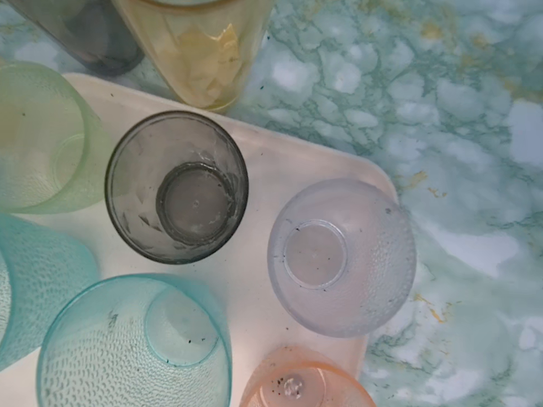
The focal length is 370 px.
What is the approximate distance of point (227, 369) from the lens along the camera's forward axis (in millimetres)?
142

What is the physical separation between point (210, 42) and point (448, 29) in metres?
0.209

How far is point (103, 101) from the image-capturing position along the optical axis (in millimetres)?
264

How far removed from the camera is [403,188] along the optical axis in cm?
27.6

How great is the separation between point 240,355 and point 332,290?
0.077 meters

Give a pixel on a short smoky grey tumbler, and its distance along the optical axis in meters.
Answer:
(178, 188), 0.256 meters

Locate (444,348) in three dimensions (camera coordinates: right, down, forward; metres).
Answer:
(0.119, 0.096, 0.265)

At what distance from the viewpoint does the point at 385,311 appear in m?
0.185

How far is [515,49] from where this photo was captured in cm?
29.3

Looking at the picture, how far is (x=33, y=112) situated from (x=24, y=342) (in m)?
0.108

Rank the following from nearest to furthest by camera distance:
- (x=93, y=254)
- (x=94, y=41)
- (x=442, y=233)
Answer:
(x=94, y=41) → (x=93, y=254) → (x=442, y=233)

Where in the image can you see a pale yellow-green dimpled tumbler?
[24, 136]

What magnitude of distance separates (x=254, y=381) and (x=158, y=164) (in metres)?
0.136

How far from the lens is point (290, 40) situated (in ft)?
0.929

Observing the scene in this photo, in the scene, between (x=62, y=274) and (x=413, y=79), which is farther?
(x=413, y=79)

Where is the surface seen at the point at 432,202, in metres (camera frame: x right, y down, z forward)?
(0.113, 0.001, 0.276)

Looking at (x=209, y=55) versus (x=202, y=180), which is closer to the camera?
(x=209, y=55)

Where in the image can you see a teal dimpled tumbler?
(132, 379)

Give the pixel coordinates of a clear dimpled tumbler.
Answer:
(342, 256)

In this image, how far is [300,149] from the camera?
0.264 meters

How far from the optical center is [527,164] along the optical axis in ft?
0.933
